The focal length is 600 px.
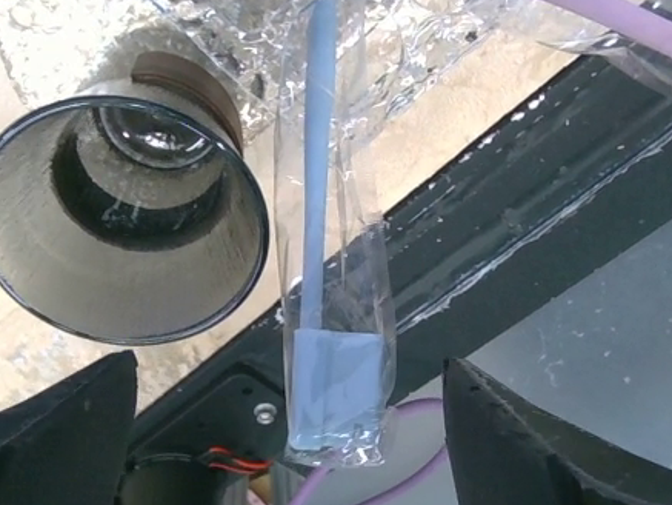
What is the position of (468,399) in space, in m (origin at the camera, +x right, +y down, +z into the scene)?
(0.026, 0.029, 0.117)

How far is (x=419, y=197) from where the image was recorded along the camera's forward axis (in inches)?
12.00

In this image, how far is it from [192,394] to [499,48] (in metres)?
0.257

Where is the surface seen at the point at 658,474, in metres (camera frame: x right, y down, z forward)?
(0.042, 0.029, 0.077)

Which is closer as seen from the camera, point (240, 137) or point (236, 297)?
point (236, 297)

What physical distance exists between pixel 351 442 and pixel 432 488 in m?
0.338

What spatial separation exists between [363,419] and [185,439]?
0.270m

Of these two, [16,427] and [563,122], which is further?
[563,122]

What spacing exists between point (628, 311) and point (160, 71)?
0.304 metres

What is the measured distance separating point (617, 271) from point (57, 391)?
31.8 cm

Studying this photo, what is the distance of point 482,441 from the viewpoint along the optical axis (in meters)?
0.107

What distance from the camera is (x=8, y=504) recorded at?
0.081 metres

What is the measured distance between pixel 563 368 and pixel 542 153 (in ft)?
0.514

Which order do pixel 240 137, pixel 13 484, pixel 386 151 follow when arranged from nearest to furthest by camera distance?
pixel 13 484 → pixel 240 137 → pixel 386 151

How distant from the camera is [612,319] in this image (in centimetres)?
36.7

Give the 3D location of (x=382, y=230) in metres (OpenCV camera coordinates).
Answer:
(0.022, -0.011, 0.294)

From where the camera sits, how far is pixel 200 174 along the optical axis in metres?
0.253

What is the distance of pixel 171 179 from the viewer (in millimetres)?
257

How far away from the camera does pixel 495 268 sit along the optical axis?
331 mm

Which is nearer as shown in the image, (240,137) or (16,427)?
(16,427)

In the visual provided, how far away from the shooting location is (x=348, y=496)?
0.432 meters

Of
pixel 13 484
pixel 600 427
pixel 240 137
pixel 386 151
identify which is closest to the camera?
pixel 13 484

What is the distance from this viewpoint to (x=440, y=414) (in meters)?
0.395
